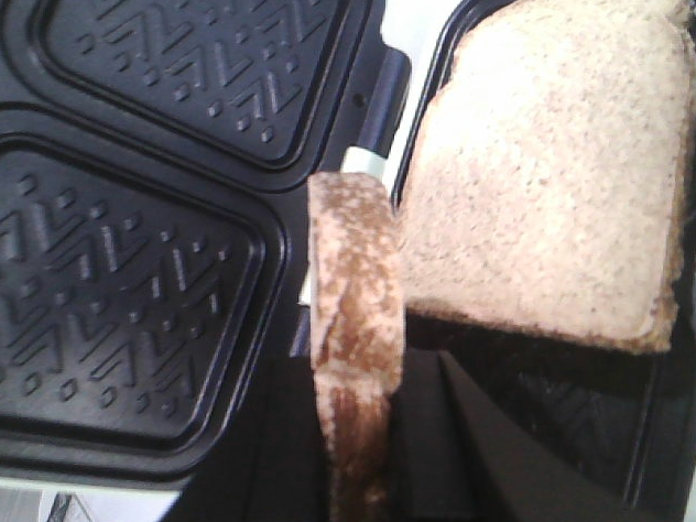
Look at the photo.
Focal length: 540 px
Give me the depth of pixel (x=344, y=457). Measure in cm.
9.7
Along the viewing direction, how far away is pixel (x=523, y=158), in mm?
189
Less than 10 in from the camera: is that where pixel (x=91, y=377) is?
Yes.
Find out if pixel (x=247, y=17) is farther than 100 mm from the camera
Yes.
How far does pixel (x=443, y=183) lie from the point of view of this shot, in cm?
21.1
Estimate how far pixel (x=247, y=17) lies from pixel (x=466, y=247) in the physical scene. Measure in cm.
13.4
